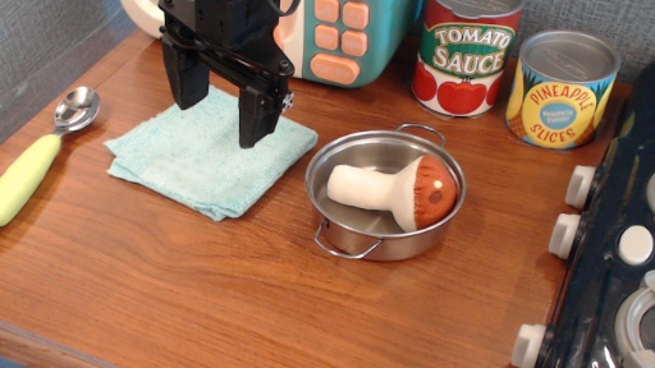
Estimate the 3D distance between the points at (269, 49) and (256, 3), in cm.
2.6
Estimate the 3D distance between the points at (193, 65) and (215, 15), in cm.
6.7
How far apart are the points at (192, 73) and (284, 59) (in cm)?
8.1
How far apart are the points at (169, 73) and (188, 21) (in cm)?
4.2
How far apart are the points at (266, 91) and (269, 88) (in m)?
0.002
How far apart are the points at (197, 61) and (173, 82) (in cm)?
2.4
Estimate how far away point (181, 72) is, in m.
0.491
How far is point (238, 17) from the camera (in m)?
0.439
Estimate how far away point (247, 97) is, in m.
0.458
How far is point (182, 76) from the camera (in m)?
0.494
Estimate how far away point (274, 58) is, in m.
0.448
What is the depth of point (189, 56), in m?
0.487
